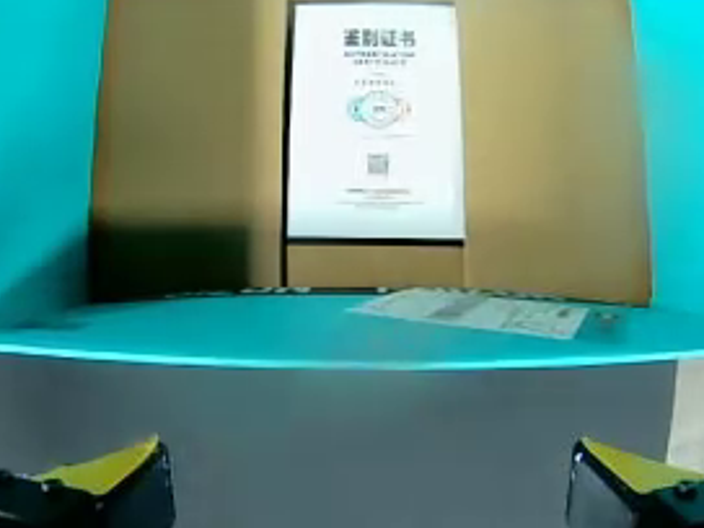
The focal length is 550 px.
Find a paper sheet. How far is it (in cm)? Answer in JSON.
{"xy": [376, 115], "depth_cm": 34.7}
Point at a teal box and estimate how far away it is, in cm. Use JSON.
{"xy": [9, 135], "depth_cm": 23.7}
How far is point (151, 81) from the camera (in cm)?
34.1
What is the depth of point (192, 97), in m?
0.343
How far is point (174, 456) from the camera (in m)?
0.349
